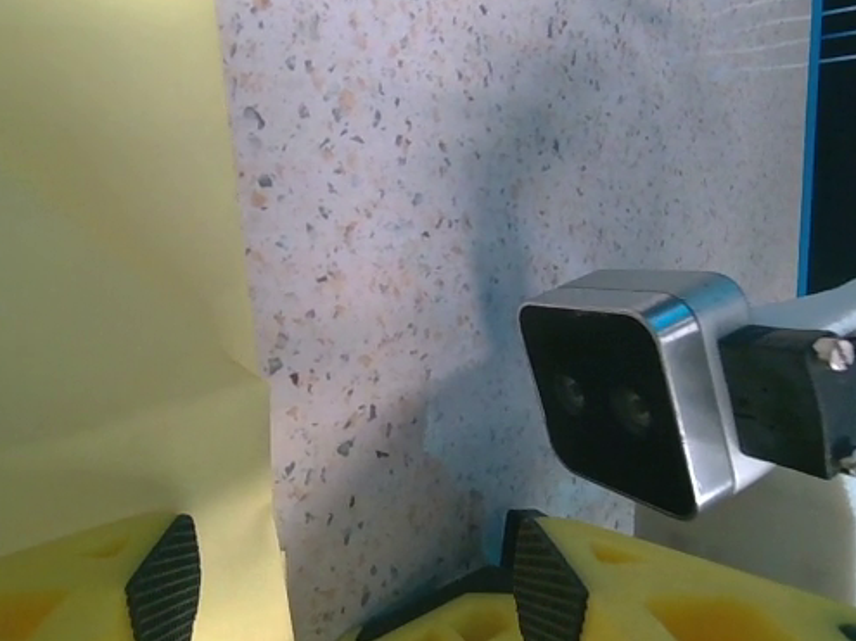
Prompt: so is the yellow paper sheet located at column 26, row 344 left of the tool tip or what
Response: Yep

